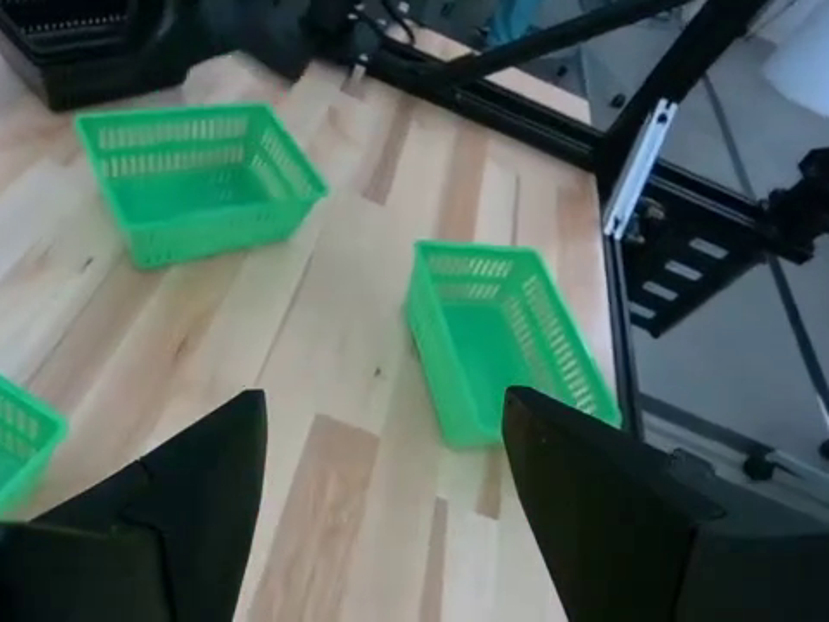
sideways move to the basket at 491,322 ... Right 12 centimetres.
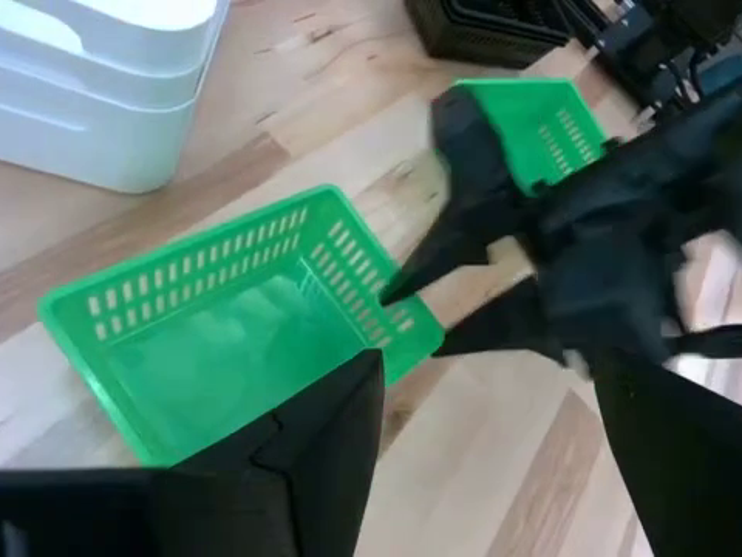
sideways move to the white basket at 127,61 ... Left 14 centimetres.
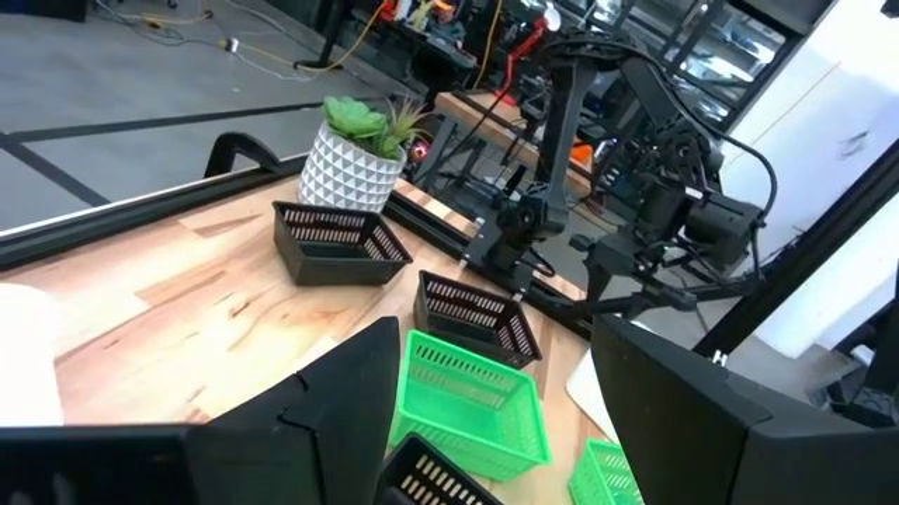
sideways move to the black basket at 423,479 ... Left 4 centimetres.
